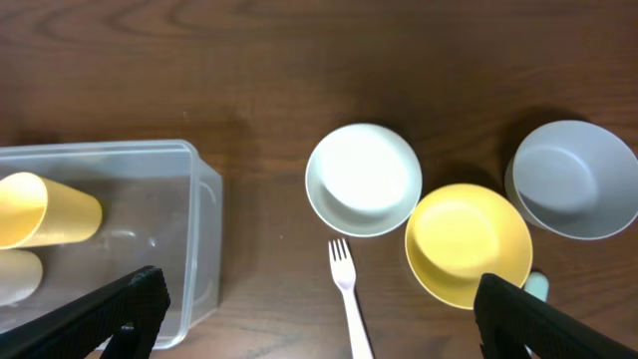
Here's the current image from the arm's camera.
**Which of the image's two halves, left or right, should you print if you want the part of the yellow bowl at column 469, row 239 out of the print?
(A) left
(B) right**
A

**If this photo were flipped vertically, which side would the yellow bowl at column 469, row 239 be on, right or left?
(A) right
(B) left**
A

